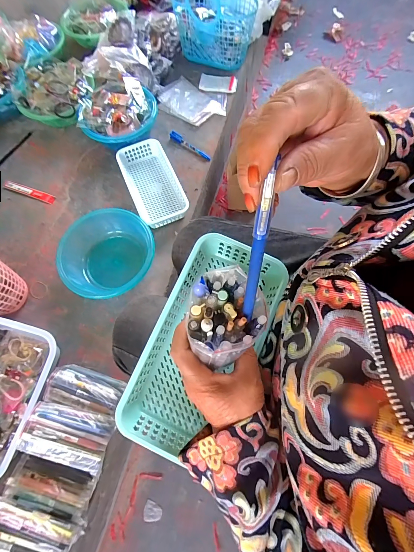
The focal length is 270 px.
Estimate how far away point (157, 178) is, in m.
0.727
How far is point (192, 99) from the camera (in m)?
0.868
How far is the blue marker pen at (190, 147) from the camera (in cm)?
80.7
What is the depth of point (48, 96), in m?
0.813
